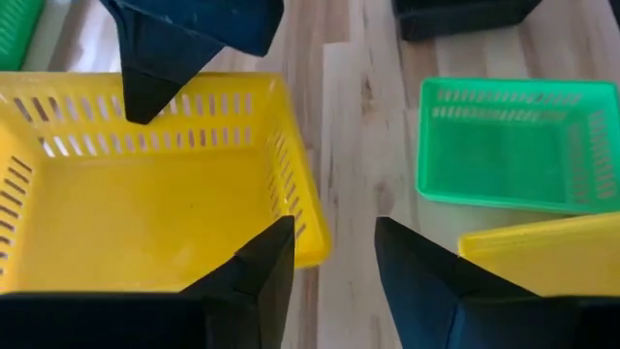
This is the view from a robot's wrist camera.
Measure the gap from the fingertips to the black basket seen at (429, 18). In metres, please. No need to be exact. 0.32 m
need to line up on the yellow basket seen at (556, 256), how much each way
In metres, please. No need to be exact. 0.20 m right and 0.10 m down
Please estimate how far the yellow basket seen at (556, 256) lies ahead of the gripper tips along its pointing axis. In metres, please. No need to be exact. 0.13 m
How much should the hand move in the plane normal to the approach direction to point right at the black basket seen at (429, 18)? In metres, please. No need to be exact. 0.12 m right and 0.10 m up
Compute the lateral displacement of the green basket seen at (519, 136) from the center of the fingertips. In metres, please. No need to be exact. 0.20 m right
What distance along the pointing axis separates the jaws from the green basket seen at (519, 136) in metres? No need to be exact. 0.21 m
